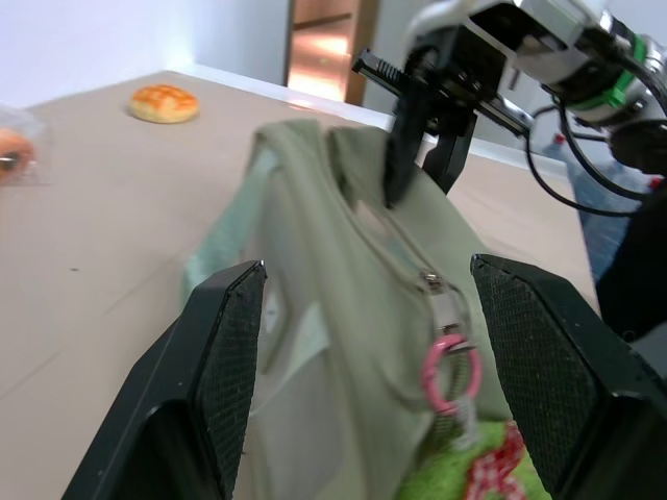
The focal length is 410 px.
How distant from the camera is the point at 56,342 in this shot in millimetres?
275

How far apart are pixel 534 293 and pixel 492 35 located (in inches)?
7.73

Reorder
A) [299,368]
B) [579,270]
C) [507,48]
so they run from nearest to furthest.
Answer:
[299,368] < [507,48] < [579,270]

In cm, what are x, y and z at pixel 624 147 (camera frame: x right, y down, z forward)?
(21.5, -7.7, 30.5)

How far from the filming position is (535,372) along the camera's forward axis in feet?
0.24

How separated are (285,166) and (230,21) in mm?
854

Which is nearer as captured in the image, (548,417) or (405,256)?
(548,417)

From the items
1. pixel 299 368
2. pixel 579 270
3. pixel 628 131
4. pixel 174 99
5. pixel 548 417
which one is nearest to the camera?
pixel 548 417

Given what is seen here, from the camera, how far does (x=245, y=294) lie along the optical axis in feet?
0.28

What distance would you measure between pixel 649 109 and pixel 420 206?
7.37 inches

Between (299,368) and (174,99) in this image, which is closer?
(299,368)

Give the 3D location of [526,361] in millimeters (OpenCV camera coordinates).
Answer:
(35, 21, 76)

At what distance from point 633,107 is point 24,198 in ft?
1.72

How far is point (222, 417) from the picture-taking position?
0.07 meters

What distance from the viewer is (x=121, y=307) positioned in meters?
0.31

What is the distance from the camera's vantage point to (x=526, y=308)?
77 millimetres

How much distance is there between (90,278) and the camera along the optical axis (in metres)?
0.33

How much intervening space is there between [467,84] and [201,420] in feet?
0.77

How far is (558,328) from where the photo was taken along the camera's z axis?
6.7 centimetres

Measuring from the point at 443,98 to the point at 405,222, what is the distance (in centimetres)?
8.5

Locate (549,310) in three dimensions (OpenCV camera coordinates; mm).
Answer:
(36, 10, 70)

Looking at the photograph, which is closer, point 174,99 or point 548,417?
point 548,417

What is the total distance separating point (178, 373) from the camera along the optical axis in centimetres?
6.1
